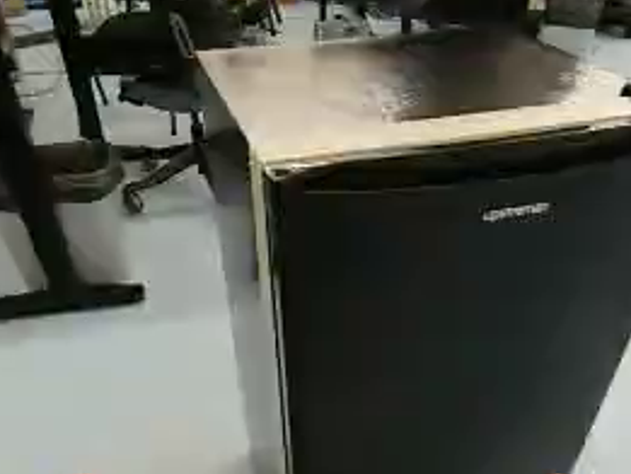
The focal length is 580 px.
1. If you measured straight from the spot at (177,378) to the spot at (73,206) with a ruler, what would you get?
0.53m
2. Depth estimate for the spot at (143,163), please.
2.54m
3. what is distance of the spot at (177,378) to the camera
1.40m
4. What's the z-distance of the spot at (339,192) from the camera?
0.50m
